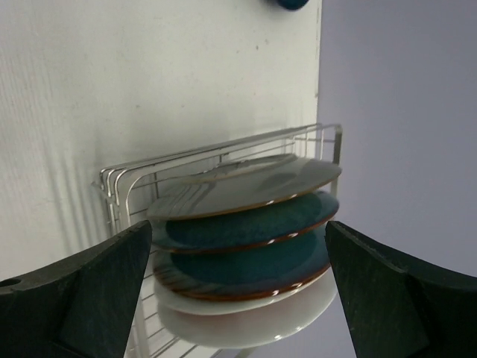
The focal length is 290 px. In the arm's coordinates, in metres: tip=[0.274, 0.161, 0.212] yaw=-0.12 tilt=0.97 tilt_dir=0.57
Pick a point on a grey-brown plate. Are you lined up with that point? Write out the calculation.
Grey-brown plate: pixel (246, 186)
Spot straight below the gripper: (70, 162)
Gap right in the picture ~ 0.083 m
Gap up in the picture ~ -0.012 m
Picture right, in the arm's axes = (cos(yaw), sin(yaw)) = (cos(-0.12), sin(-0.12)) = (0.993, -0.120)
Picture up, in the arm's axes = (-sin(yaw), cos(yaw)) = (0.120, 0.993)
Move = gap right * picture right + gap up * picture up = 0.083 * (0.993, -0.120) + (-0.012) * (0.120, 0.993) = (0.081, -0.022) m
New position = tip + move = (0.274, 0.161) + (0.081, -0.022) = (0.355, 0.139) m
Length of the move = sqrt(0.081**2 + (-0.022)**2) = 0.084 m
Lined up (within 0.02 m)? 0.084 >= 0.02, so no
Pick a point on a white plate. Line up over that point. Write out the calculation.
White plate: pixel (246, 317)
Spot straight below the gripper: (70, 162)
Gap right in the picture ~ 0.066 m
Gap up in the picture ~ -0.130 m
Picture right, in the arm's axes = (cos(yaw), sin(yaw)) = (cos(-0.12), sin(-0.12)) = (0.993, -0.120)
Picture up, in the arm's axes = (-sin(yaw), cos(yaw)) = (0.120, 0.993)
Move = gap right * picture right + gap up * picture up = 0.066 * (0.993, -0.120) + (-0.130) * (0.120, 0.993) = (0.050, -0.137) m
New position = tip + move = (0.274, 0.161) + (0.050, -0.137) = (0.324, 0.024) m
Length of the move = sqrt(0.050**2 + (-0.137)**2) = 0.146 m
Lined up before the move (within 0.02 m)? 0.146 >= 0.02, so no
